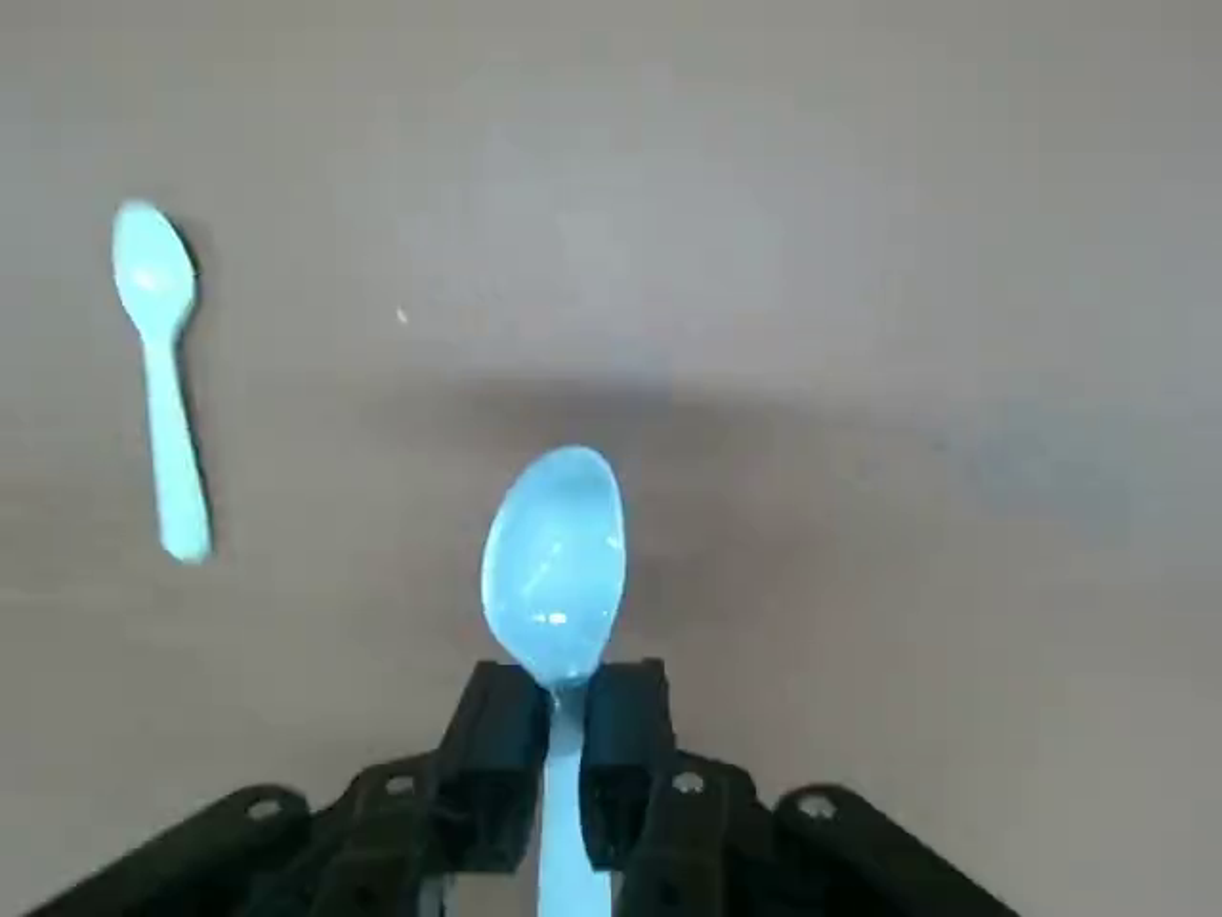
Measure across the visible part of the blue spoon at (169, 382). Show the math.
Real span ≈ 16.3 cm
Edges: (144, 203), (195, 563)
Span in the image = √((195 - 144)² + (563 - 203)²) = 364 px
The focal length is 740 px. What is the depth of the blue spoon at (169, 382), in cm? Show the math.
Distance from the camera = focal length · real span / span in the image = 740 · 16.3 / 364 = 33.1 cm
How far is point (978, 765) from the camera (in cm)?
37.5
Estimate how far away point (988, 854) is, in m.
0.386
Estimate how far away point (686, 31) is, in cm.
30.6
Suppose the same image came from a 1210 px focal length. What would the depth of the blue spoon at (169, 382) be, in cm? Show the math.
Distance from the camera = focal length · real span / span in the image = 1210 · 16.3 / 364 = 54.2 cm
